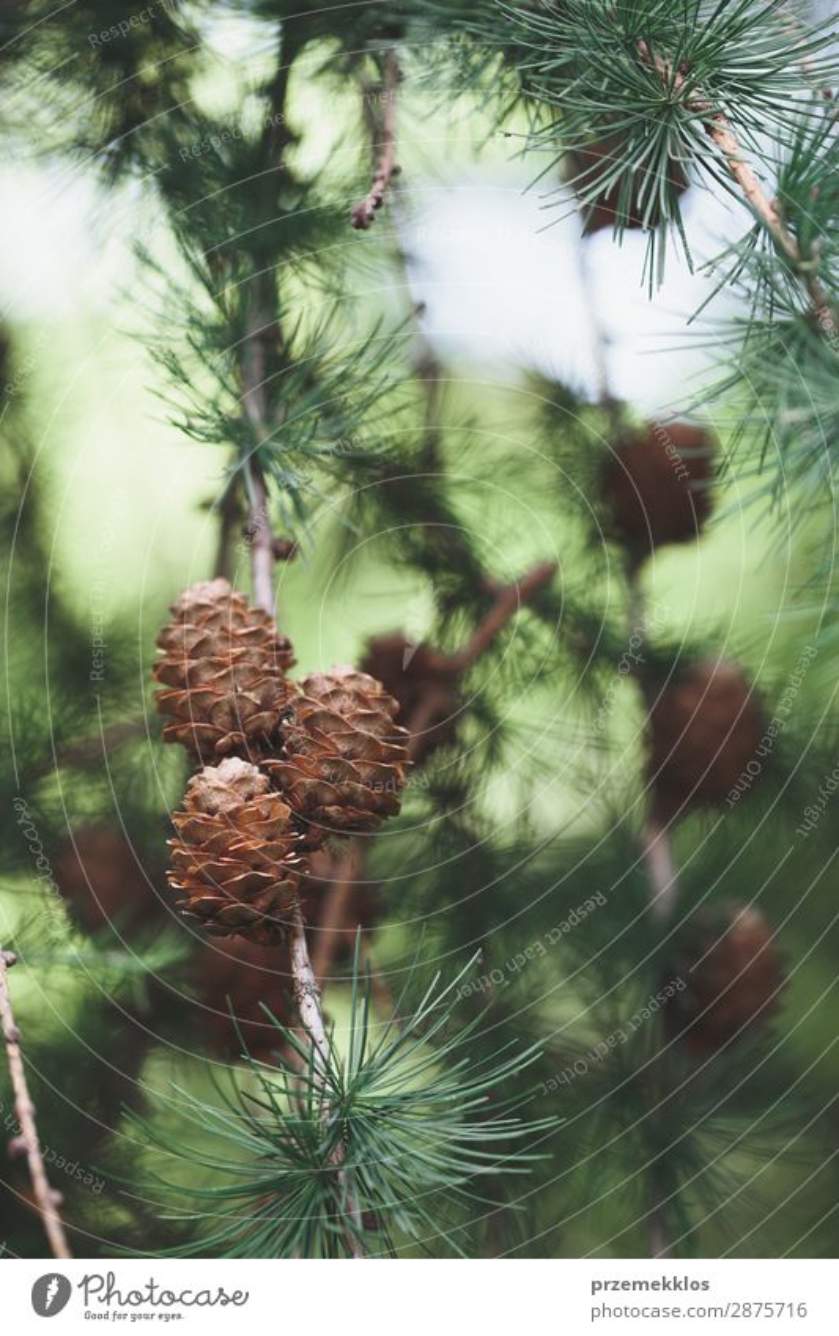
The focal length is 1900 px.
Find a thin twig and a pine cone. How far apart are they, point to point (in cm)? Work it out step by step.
Thin twig: pixel (295, 927), depth ≈ 28.1 cm
Pine cone: pixel (236, 853), depth ≈ 27.8 cm
Difference across the image ≈ 1.4 cm
Depth difference = 28.1 - 27.8 = 0.3 cm
Distance = √(difference across the image² + depth difference²) = √(1.4² + 0.3²) = 1.4 cm
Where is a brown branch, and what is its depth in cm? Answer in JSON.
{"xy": [748, 186], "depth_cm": 29.5}
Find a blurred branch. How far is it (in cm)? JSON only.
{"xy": [384, 151], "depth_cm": 34.4}
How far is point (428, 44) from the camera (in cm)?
37.2
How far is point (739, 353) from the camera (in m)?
0.305
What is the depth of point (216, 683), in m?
0.301
